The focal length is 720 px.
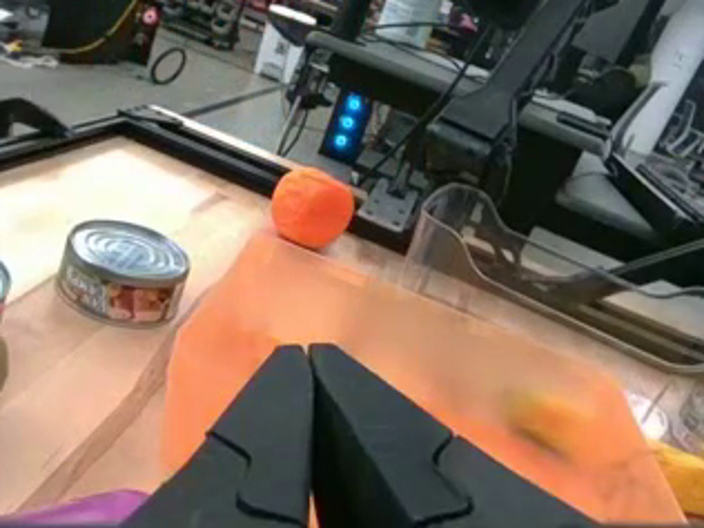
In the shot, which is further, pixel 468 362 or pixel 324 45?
pixel 324 45

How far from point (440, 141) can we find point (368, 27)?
0.607 metres

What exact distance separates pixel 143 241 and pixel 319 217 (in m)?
0.225

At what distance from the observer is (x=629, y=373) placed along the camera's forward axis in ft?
2.342

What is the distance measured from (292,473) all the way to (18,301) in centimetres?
40.5

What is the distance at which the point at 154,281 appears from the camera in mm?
443

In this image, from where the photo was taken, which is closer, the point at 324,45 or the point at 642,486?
the point at 642,486

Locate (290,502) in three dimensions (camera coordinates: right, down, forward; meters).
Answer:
(-0.005, 0.020, 0.062)

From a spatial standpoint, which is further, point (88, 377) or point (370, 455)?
point (88, 377)

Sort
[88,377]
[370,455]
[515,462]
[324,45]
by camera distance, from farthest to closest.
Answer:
[324,45] > [515,462] > [88,377] > [370,455]

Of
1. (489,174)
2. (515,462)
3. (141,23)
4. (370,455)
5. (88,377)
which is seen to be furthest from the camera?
(141,23)

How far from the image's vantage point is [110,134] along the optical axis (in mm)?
763

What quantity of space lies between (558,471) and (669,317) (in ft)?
1.405

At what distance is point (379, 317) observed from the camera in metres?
0.505

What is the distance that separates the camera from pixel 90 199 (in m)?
0.594

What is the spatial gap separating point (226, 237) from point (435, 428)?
0.571m

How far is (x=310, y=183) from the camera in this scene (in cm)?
67.1

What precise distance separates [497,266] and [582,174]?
0.524m

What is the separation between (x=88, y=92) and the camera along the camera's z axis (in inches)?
147.32

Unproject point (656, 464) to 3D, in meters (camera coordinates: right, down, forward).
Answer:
(0.153, 0.102, 0.398)

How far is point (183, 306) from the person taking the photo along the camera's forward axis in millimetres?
495

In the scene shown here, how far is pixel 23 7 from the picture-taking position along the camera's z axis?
4081mm

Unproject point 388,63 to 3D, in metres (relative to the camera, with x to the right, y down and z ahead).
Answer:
(0.051, -0.300, 1.092)
